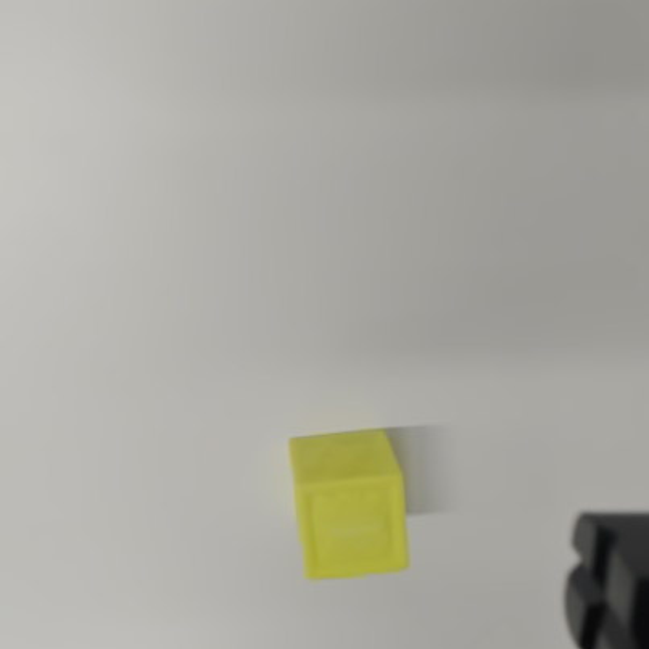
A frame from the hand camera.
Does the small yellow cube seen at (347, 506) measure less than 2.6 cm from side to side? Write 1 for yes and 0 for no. 0
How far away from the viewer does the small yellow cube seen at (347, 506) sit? approx. 41.5 cm
